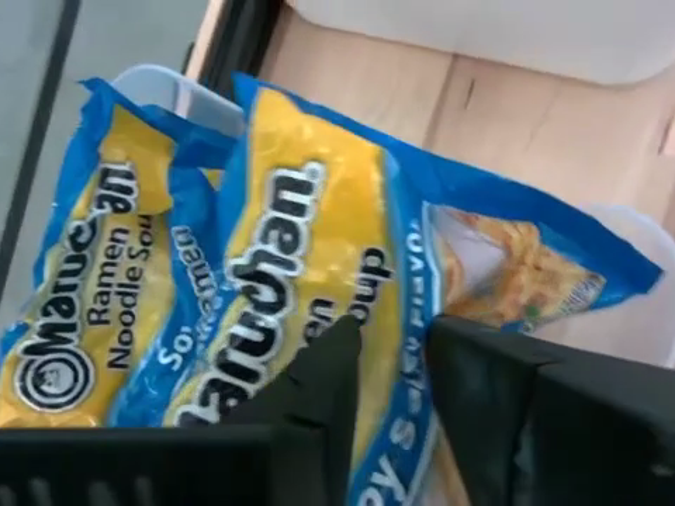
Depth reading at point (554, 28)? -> 6.3 inches.
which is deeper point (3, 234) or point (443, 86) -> Point (3, 234).
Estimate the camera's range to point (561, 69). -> 7.4 inches.
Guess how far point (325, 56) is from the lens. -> 9.2 inches.
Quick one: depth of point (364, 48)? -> 9.0 inches.
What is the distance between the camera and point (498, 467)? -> 2.6 inches.
